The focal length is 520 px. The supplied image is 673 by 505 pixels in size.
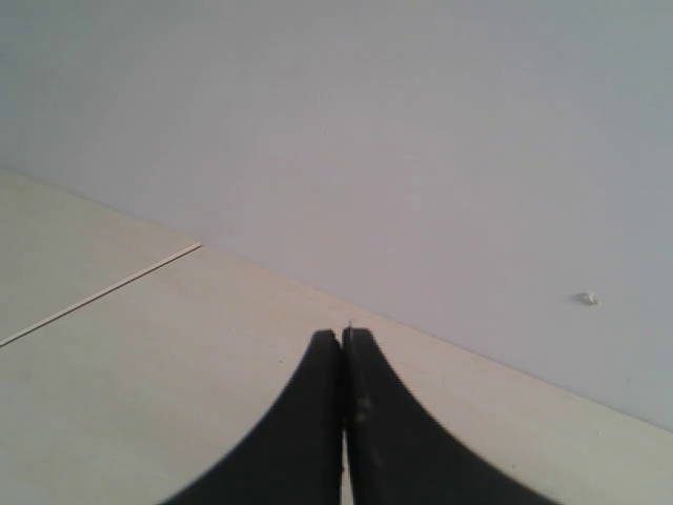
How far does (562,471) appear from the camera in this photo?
0.515 m

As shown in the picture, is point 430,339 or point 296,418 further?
point 430,339

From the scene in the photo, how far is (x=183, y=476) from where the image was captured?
0.387 metres

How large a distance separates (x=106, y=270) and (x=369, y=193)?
1.118ft

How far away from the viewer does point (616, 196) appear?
22.58 inches

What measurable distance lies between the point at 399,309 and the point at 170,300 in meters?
0.299

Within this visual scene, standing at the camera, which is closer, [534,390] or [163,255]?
[534,390]

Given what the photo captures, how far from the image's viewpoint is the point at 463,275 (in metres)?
0.662

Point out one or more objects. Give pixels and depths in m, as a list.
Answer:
- grey wall (421, 126): 0.614 m

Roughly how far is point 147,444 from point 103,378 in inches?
3.55

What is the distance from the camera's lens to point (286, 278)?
755 millimetres

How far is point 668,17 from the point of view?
0.500 m

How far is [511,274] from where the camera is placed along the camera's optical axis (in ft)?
2.106

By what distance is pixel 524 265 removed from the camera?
2.077 ft

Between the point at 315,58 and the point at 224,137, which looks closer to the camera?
the point at 315,58

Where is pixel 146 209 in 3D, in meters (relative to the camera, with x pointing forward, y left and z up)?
(0.793, 0.287, 0.029)

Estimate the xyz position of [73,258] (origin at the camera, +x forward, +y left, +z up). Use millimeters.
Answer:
(646, 324, -36)

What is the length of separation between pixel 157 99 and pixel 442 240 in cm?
43.2
